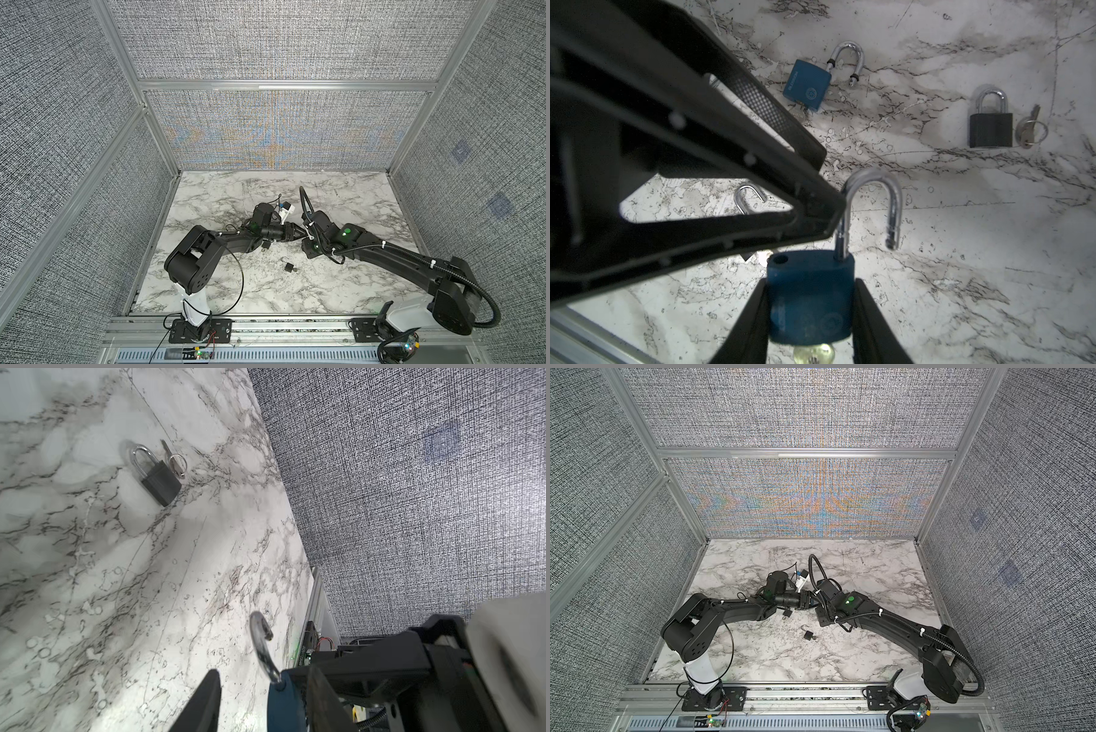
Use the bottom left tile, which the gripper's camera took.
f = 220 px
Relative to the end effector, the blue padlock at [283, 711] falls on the right.
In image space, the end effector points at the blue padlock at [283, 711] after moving down.
